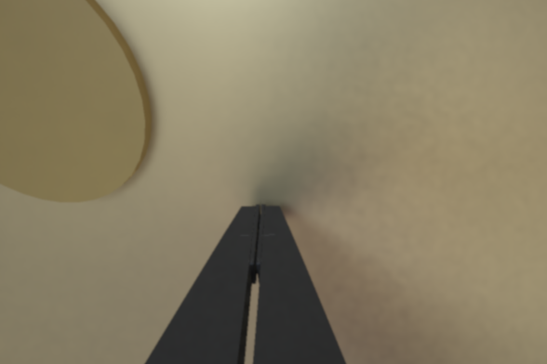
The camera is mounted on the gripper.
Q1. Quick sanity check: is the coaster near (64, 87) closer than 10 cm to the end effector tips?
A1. Yes.

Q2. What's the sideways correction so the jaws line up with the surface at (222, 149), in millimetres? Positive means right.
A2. -13

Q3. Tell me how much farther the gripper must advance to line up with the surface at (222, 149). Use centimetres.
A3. 0.9

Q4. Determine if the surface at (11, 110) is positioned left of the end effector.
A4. Yes.

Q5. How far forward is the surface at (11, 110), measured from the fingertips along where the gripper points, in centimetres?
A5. 1.7

